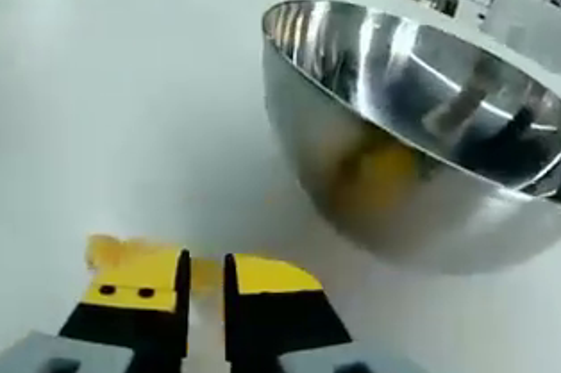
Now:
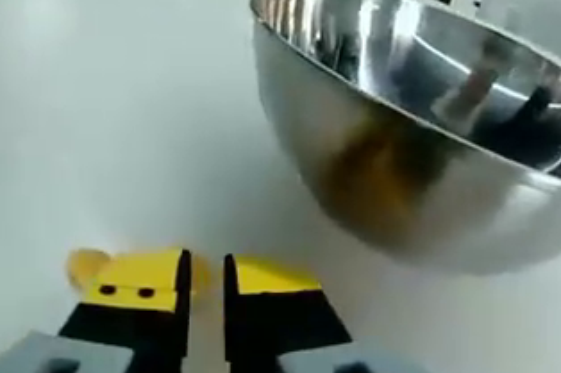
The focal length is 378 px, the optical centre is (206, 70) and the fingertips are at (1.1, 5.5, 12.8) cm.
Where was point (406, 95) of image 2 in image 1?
[399, 109]
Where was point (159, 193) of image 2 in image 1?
[168, 192]
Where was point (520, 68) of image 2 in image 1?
[508, 88]
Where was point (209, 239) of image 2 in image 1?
[211, 237]
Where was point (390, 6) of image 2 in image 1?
[390, 24]
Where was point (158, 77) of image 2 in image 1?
[169, 81]
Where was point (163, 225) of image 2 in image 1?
[168, 223]
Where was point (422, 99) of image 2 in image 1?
[414, 112]
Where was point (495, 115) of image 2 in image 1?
[481, 131]
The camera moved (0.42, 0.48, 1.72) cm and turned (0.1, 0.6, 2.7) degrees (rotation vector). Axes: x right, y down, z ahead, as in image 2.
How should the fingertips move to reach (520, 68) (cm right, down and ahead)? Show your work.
Match in image 1: (508, 88)
Lens distortion: too large to triangulate
Estimated depth ≈ 15.9 cm
Right of the camera ≈ 17.8 cm
Down from the camera ≈ -0.1 cm
Offset = (right, down, depth) − fingertips = (17.8, -0.1, 15.9) − (1.1, 5.5, 12.8) = (16.7, -5.6, 3.1) cm
Between the fingers? no
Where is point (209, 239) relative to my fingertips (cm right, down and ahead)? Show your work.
Match in image 1: (211, 237)
Lens distortion: too large to triangulate
Estimated depth ≈ 14.8 cm
Right of the camera ≈ 0.1 cm
Down from the camera ≈ 7.1 cm
Offset = (right, down, depth) − fingertips = (0.1, 7.1, 14.8) − (1.1, 5.5, 12.8) = (-1.0, 1.6, 2.0) cm
Between the fingers? no
